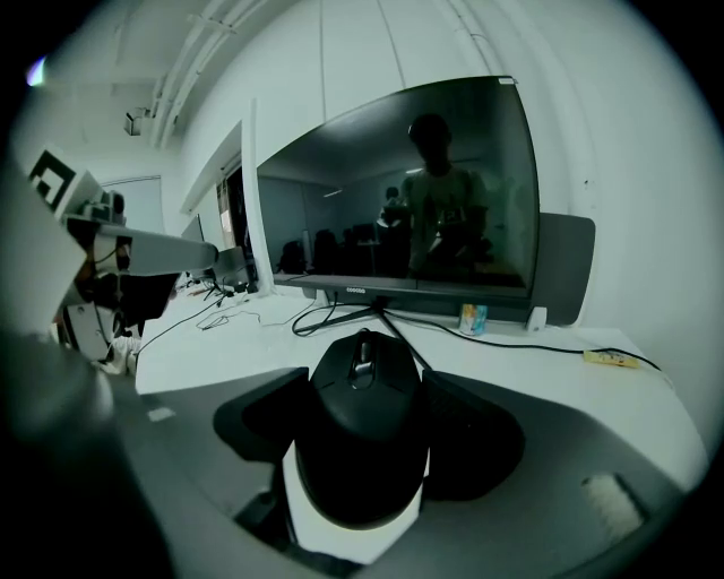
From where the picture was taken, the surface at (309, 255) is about 15.3 inches away.
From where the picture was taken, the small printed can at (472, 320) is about 12.0 inches away.
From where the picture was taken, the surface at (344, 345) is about 4.4 inches away.
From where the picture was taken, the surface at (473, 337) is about 12.2 inches away.
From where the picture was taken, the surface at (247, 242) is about 54.9 inches away.
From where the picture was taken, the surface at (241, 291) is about 28.8 inches away.
